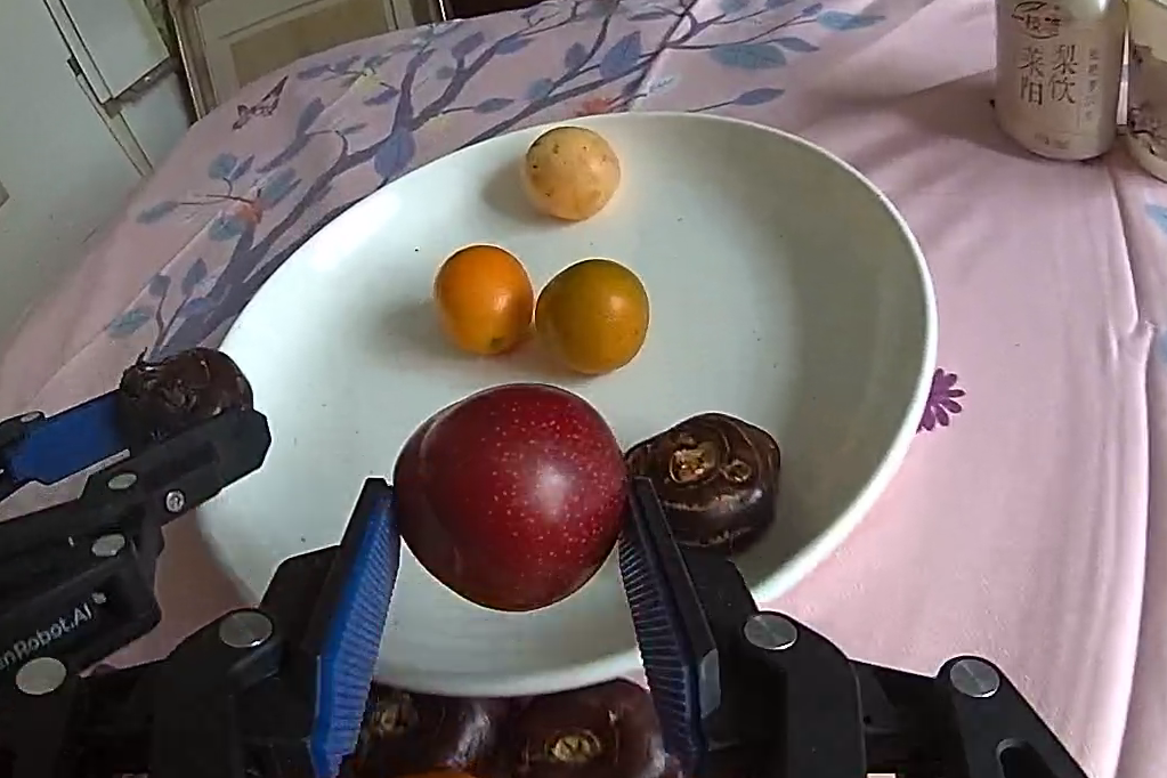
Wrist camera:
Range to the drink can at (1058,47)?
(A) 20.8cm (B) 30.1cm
A

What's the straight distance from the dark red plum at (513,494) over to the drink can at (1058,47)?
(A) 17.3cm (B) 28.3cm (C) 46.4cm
B

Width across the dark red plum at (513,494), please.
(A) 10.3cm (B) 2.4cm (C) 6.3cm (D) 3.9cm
D

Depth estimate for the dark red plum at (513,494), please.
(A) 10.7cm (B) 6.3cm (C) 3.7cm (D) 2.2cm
A

